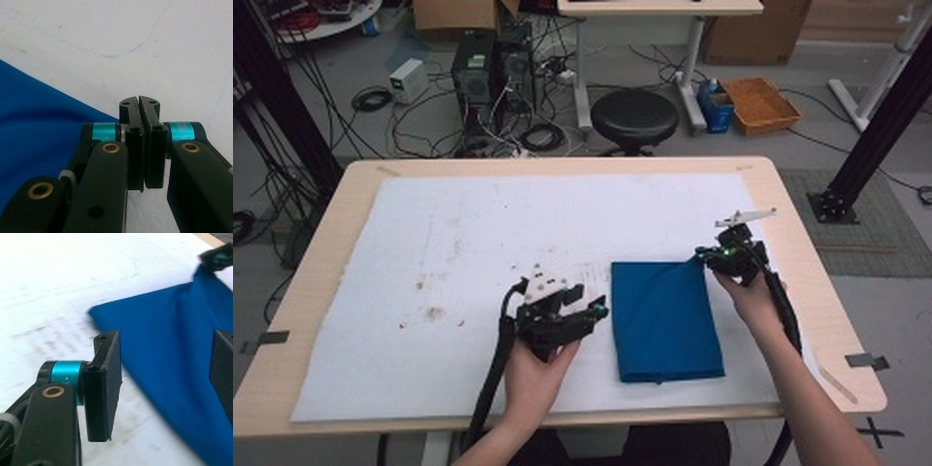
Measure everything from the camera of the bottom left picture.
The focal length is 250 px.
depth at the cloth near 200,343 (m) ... 0.240
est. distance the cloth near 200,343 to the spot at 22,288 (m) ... 0.189
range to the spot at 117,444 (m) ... 0.169
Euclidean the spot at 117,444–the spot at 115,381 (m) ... 0.086
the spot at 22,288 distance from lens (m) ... 0.265
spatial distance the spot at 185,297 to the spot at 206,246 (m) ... 0.222
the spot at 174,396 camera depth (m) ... 0.198
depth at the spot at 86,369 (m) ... 0.084
